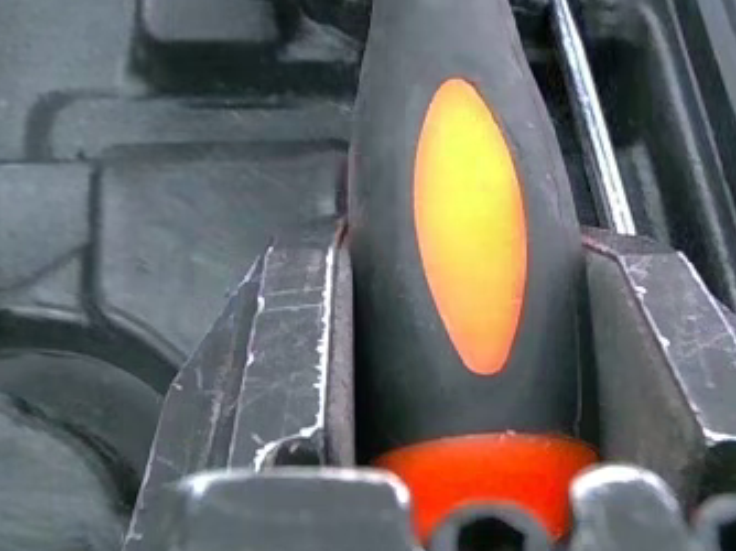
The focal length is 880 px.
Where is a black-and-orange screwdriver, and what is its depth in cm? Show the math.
Location: (461, 214)
Edges: (356, 125), (547, 113)
Size in pixels = √((547 - 356)² + (125 - 113)²) = 191 px
Physical size ≈ 2.0 cm
Depth = focal length · physical size / size in pixels = 880 · 2.0 / 191 = 9.2 cm
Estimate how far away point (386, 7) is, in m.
0.10
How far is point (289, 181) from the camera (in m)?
0.12
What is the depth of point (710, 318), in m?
0.07
